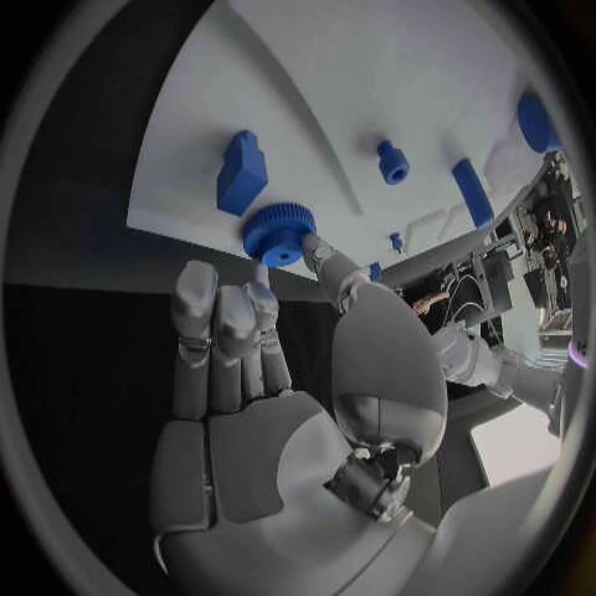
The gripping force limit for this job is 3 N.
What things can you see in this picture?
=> A grey robot hand, several blue parts including a gear, a pale table, and some cables and equipment in the background.
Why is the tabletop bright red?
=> It isn't red; it's whitish-grey.
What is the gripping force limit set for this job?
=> The gripping force limit is 3 N.
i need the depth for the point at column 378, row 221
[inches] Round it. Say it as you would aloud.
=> six inches
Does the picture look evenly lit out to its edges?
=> No, the edges and corners are dark.
